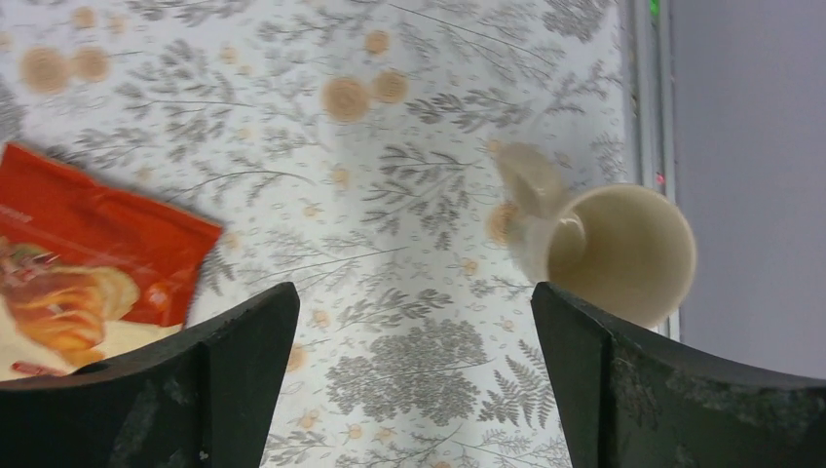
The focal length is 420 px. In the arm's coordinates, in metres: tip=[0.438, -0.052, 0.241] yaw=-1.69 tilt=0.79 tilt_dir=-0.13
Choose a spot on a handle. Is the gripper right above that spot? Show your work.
Handle: at (526, 165)
Where the gripper would land: (414, 238)
Offset right in the picture ≈ 0.097 m
Offset up in the picture ≈ 0.064 m
Picture right, in the arm's axes = (cos(yaw), sin(yaw)) = (cos(-1.69), sin(-1.69)) = (-0.119, -0.993)
Picture up, in the arm's axes = (-sin(yaw), cos(yaw)) = (0.993, -0.119)
Move = offset right × picture right + offset up × picture up = 0.097 × (-0.119, -0.993) + 0.064 × (0.993, -0.119) = (0.052, -0.104) m
Goal = tip + move = (0.438, -0.052) + (0.052, -0.104) = (0.490, -0.156) m
Distance to move = √(0.052² + (-0.104)²) = 0.116 m
Lined up (within 0.02 m)? 0.116 ≥ 0.02, so no
